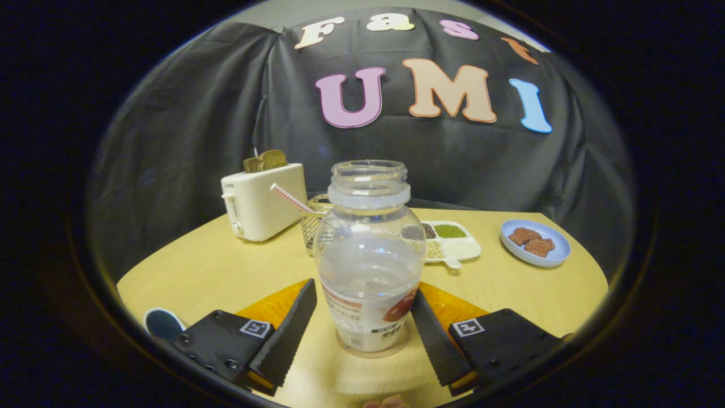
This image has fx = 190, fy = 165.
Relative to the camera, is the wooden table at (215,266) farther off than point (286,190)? no
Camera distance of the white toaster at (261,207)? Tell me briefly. Approximately 33.7 cm.
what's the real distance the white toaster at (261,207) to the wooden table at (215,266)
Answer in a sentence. They're about 17.7 cm apart.
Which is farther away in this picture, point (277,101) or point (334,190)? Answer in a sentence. I think point (277,101).
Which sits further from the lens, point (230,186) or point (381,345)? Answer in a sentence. That's point (230,186).
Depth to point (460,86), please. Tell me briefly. About 44.8 cm.
